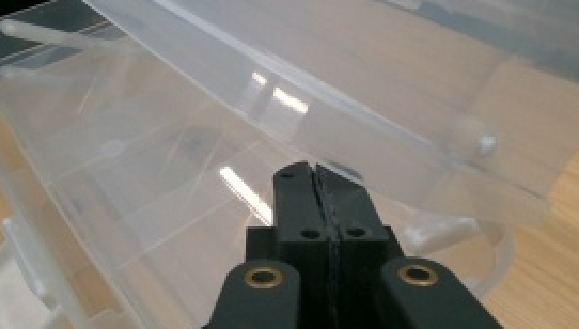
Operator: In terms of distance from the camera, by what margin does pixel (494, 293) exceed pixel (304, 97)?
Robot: approx. 22.2 cm
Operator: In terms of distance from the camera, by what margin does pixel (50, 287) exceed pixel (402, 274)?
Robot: approx. 14.1 cm
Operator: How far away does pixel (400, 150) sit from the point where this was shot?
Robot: approx. 8.7 cm
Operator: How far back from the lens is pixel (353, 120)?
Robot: approx. 8.9 cm
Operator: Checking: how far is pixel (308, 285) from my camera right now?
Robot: approx. 7.9 cm
